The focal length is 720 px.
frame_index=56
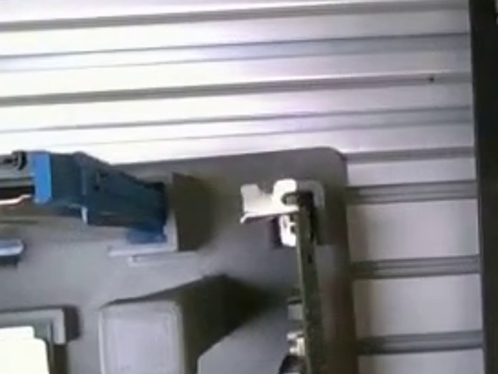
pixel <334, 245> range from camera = 37 centimetres
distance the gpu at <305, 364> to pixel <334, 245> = 9 centimetres
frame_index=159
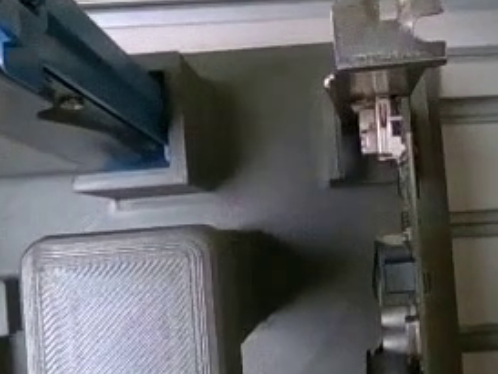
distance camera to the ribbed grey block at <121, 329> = 10 centimetres
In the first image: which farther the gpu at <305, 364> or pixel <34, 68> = pixel <34, 68>
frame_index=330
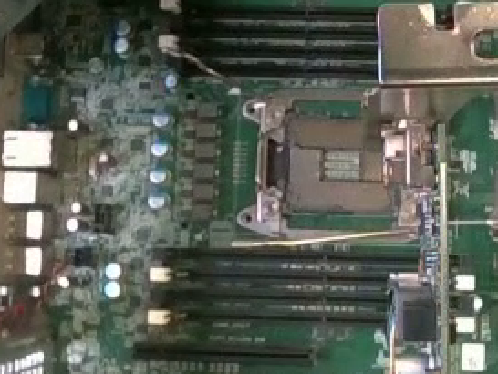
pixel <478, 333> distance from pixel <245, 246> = 12 centimetres
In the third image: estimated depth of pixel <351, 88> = 36 centimetres
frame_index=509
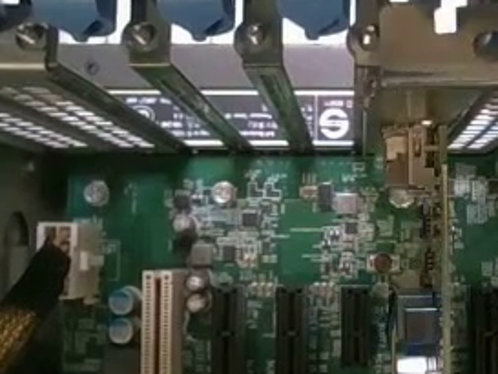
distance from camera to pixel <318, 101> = 24 centimetres
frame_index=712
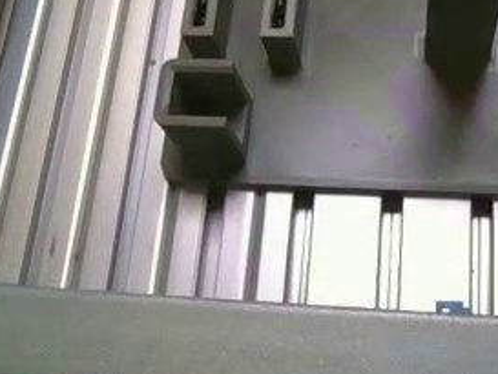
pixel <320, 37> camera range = 34 centimetres
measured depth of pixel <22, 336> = 14 centimetres
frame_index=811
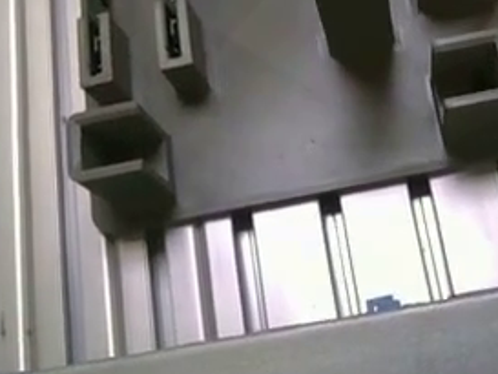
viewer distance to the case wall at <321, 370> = 12 centimetres
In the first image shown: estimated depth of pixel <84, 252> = 38 centimetres
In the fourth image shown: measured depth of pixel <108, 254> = 24 centimetres
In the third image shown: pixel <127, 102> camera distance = 38 centimetres
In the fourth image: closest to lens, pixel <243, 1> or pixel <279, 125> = pixel <243, 1>
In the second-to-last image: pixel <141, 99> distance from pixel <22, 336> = 22 centimetres
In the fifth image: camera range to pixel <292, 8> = 32 centimetres
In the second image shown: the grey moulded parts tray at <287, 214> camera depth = 24 centimetres
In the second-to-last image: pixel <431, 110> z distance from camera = 31 centimetres
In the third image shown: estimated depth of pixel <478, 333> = 34 centimetres
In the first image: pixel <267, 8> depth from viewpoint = 39 centimetres
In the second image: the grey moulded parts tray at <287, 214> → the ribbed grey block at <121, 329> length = 14 centimetres
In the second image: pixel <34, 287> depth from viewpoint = 10 centimetres
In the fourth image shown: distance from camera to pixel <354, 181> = 23 centimetres
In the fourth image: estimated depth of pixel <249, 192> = 24 centimetres
